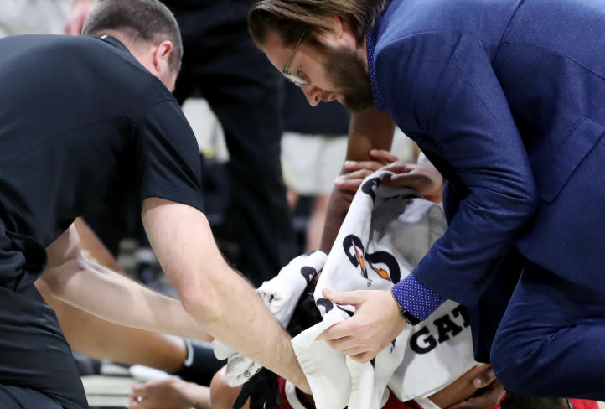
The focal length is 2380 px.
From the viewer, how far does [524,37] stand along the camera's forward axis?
13.1 ft

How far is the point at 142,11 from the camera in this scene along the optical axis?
4.68 metres

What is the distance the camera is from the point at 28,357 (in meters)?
4.16

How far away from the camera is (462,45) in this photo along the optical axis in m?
3.91

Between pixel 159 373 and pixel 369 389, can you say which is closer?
pixel 369 389

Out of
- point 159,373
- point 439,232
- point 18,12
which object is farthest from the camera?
point 18,12

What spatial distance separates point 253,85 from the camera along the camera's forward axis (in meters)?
8.02

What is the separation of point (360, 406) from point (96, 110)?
2.35 ft

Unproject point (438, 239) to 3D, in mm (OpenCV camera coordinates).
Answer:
(233, 60, 4085)

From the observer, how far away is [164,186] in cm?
412

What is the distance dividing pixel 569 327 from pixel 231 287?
579 millimetres

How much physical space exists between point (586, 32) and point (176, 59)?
1.04 m

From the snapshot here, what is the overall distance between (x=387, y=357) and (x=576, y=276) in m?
0.53

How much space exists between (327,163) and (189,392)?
864cm

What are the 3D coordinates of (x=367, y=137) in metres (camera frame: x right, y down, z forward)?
(0.15, -0.15, 5.42)

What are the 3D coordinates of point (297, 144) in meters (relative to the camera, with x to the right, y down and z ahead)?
(-0.03, -0.37, 14.59)

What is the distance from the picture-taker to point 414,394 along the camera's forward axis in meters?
4.52

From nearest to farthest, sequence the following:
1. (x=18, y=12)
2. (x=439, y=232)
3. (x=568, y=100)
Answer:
(x=568, y=100) → (x=439, y=232) → (x=18, y=12)

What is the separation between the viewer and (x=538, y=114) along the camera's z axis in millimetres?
4052

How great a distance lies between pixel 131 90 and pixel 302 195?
12.1 meters

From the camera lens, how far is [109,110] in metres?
4.23

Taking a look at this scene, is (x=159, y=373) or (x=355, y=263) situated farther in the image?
(x=159, y=373)

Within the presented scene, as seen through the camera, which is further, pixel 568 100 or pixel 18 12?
pixel 18 12
